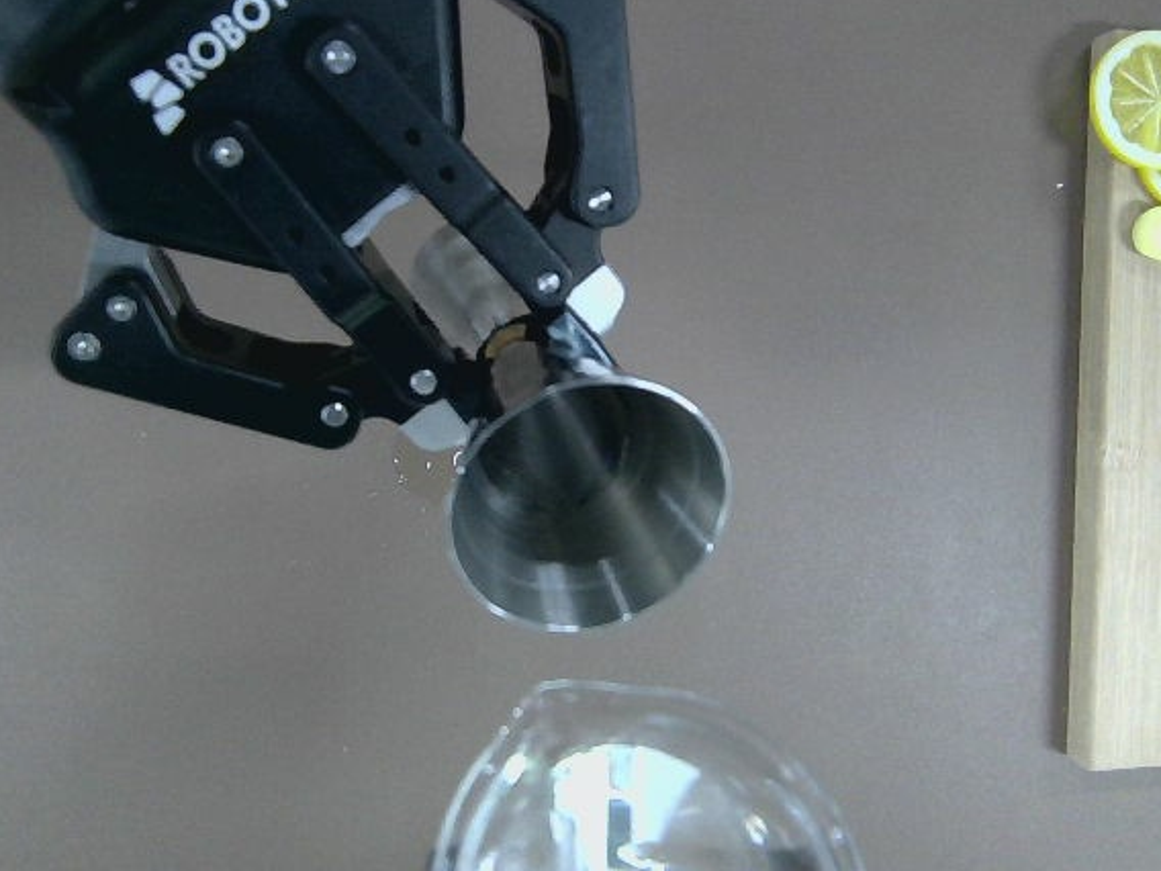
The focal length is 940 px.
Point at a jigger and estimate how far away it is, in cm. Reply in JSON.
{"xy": [591, 491], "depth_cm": 18.1}
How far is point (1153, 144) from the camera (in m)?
0.401
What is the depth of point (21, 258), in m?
0.367
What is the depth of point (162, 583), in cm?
38.1
